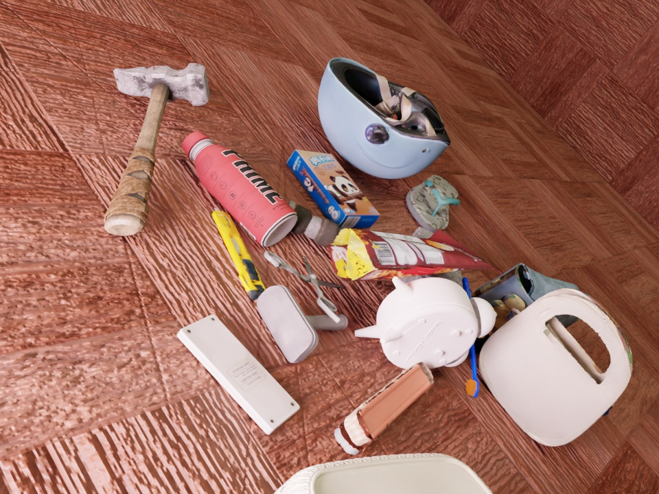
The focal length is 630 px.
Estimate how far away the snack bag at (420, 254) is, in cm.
82.5
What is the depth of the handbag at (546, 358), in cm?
90.4
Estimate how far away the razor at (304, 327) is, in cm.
74.4
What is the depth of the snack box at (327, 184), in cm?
102.1
